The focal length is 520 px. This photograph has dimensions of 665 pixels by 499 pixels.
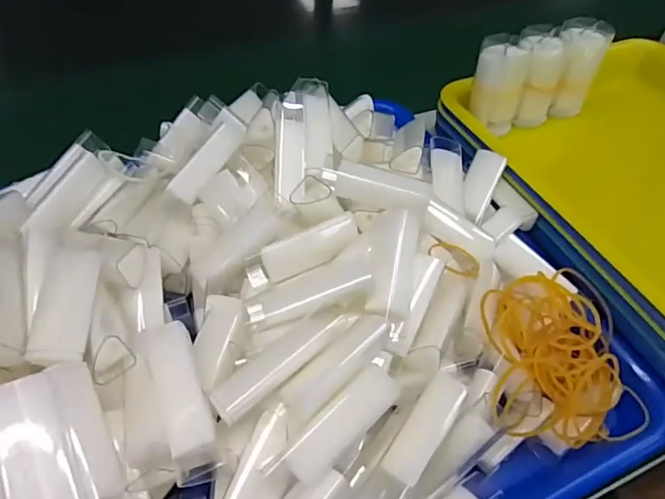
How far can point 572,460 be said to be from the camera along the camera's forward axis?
283mm

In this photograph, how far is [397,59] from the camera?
2.54 metres

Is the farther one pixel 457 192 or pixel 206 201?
pixel 457 192

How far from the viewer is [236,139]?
1.042ft

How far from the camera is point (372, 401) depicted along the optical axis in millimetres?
219

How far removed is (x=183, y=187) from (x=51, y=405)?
14.5 cm

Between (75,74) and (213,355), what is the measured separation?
1.99 metres

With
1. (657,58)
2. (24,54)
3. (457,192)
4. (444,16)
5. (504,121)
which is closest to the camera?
(457,192)

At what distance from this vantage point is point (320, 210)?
286mm

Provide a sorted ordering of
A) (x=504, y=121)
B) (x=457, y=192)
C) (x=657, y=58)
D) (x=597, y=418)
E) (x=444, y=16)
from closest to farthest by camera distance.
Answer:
1. (x=597, y=418)
2. (x=457, y=192)
3. (x=504, y=121)
4. (x=657, y=58)
5. (x=444, y=16)

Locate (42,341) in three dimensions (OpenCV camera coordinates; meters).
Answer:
(-0.123, 0.039, 0.219)

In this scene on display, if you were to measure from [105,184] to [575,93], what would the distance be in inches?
14.59

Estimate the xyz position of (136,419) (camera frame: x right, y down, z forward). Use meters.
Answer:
(-0.080, 0.069, 0.211)

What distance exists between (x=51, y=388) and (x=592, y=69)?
1.420 feet

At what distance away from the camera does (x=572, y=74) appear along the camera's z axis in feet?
1.36

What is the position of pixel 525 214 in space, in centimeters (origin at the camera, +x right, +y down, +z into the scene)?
(13.4, -2.4, 35.7)

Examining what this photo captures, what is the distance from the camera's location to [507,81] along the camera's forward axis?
1.275 feet

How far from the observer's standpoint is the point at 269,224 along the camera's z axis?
0.28 m

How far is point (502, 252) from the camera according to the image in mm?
329

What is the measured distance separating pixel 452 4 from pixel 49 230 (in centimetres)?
256.1

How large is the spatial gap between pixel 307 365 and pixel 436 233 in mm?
130

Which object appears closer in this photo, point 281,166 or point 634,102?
point 281,166

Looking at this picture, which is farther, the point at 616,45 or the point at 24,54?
the point at 24,54
